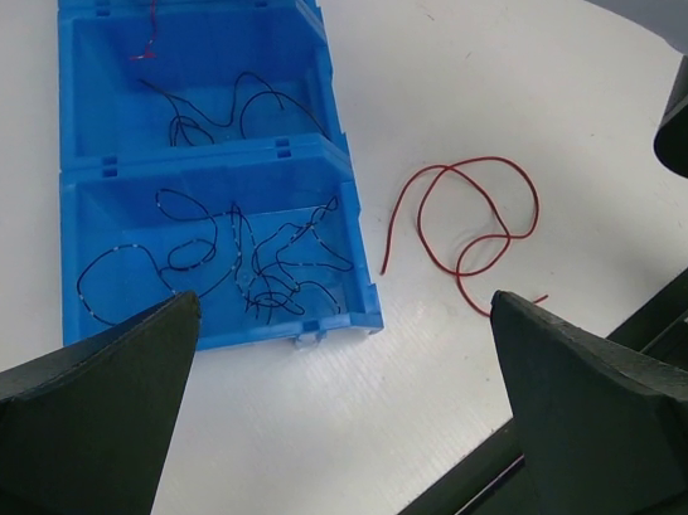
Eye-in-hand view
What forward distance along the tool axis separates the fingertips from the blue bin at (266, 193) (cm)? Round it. 24 cm or so.
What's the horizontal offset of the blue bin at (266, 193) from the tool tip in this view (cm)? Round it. 8 cm left or so.
